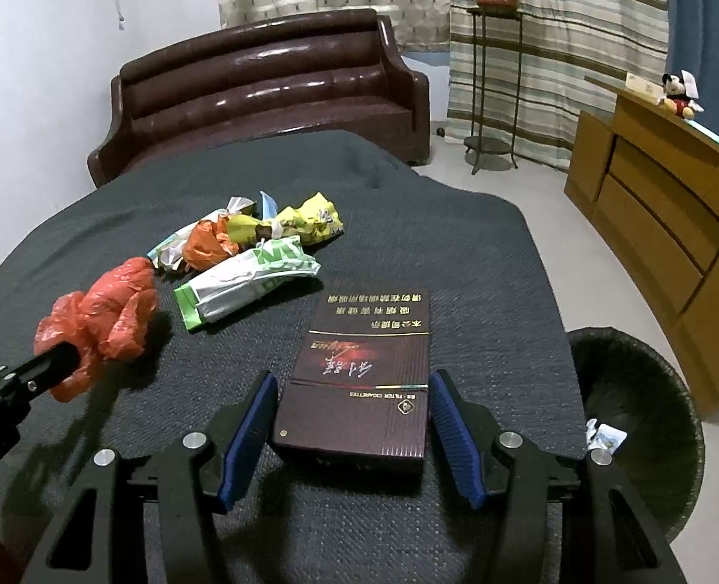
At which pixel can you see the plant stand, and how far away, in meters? x=491, y=89, 1.504 m
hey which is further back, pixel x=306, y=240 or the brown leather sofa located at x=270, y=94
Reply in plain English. Farther: the brown leather sofa located at x=270, y=94
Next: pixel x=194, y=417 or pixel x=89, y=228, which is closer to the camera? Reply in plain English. Pixel x=194, y=417.
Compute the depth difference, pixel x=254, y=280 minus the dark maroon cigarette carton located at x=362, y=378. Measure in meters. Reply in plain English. by 0.067 m
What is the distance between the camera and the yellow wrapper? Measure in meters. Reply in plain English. It's about 0.214 m away.
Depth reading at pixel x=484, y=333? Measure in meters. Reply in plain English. Roughly 0.159 m from the viewpoint.
